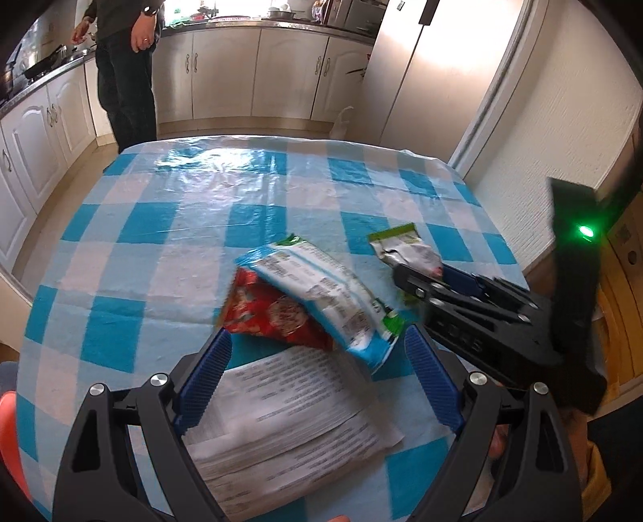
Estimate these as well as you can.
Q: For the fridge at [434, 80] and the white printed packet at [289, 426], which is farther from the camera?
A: The fridge
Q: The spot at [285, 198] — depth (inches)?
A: 9.8 in
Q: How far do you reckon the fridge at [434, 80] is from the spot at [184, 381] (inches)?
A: 33.8 in
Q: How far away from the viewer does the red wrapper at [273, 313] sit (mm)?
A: 152 mm
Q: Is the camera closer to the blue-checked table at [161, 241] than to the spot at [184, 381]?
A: No
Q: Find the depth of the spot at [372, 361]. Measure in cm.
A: 13.0 cm
